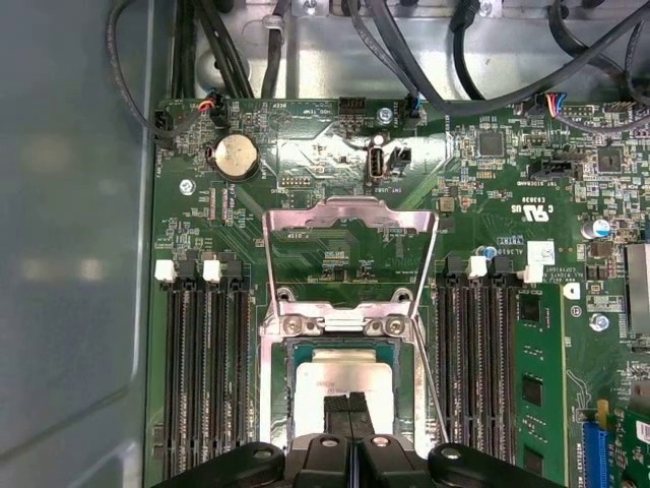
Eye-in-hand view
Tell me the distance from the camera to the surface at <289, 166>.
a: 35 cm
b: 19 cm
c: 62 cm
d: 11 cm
b

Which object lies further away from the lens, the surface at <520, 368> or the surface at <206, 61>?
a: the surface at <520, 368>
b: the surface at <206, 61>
b

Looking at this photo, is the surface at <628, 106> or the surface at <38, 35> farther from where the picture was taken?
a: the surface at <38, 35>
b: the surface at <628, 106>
b

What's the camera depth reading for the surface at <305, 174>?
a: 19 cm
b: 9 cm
a

